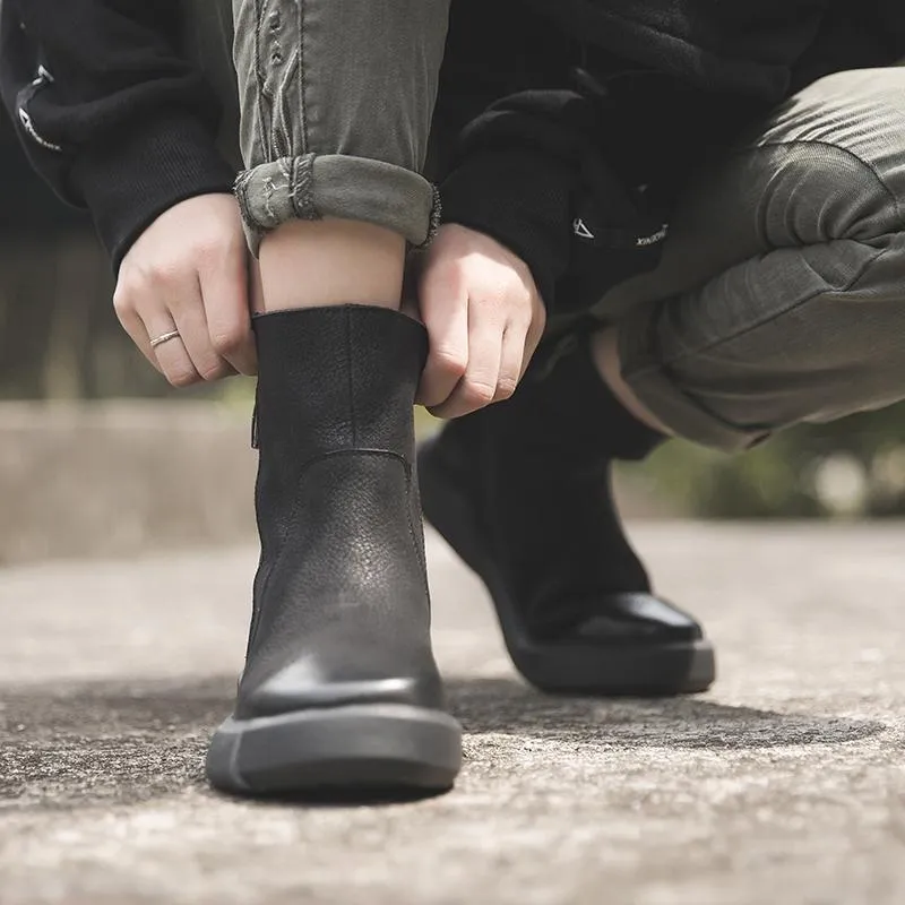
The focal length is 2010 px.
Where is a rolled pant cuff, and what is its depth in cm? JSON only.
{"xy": [337, 195], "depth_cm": 99.8}
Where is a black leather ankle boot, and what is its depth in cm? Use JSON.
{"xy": [336, 570], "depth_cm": 99.0}
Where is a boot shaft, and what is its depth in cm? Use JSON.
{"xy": [336, 380], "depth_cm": 101.0}
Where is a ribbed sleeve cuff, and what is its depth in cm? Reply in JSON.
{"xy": [147, 175], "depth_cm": 109.2}
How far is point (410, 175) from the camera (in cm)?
101.9
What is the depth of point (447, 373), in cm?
102.7
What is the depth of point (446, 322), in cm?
102.7
